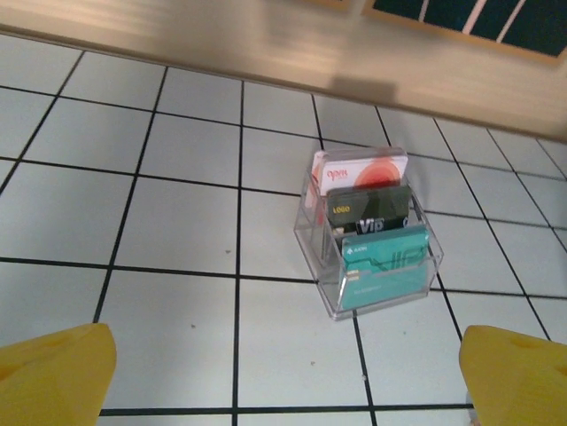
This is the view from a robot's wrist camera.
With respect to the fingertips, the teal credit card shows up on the right side of the frame.
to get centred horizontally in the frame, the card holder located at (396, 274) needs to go left.
